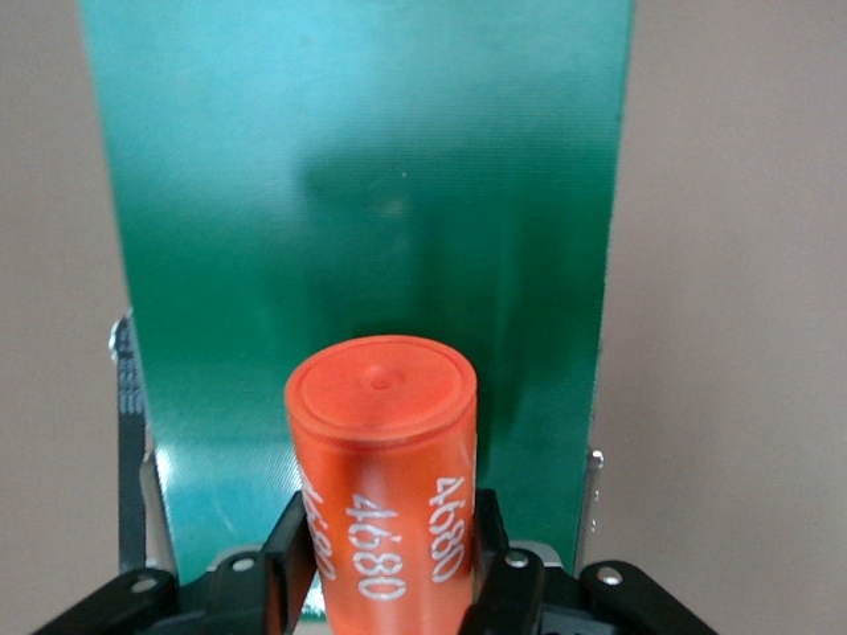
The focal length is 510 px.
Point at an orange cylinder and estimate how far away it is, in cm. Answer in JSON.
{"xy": [384, 491], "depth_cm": 11.1}
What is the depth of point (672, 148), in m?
0.215
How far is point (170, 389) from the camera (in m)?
0.170
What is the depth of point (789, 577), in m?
0.282
